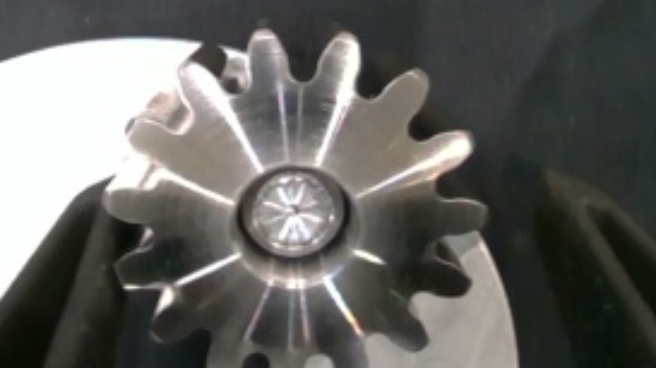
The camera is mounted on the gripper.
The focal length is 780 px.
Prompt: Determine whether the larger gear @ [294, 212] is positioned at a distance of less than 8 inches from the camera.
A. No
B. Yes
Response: B.

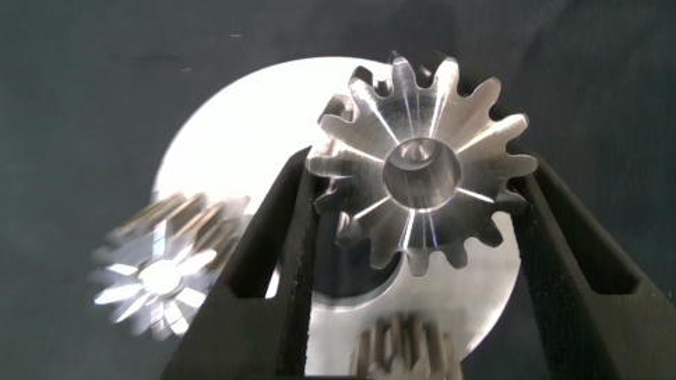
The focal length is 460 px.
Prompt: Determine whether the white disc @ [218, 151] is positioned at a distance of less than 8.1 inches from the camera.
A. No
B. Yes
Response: B.

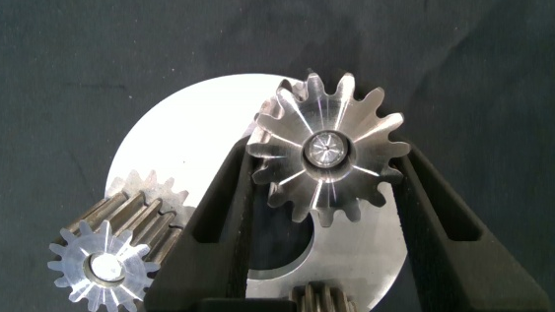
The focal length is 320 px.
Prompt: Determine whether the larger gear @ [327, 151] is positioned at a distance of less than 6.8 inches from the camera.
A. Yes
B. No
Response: A.

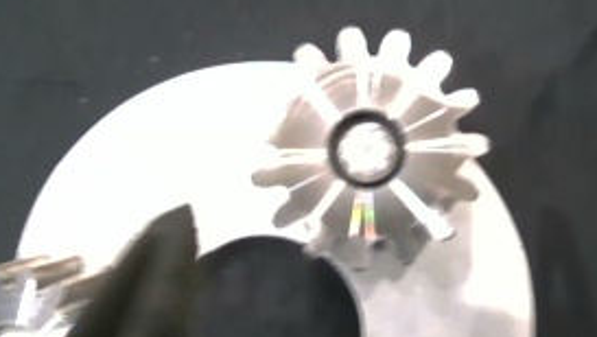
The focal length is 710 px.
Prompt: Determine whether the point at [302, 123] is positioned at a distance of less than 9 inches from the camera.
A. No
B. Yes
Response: B.

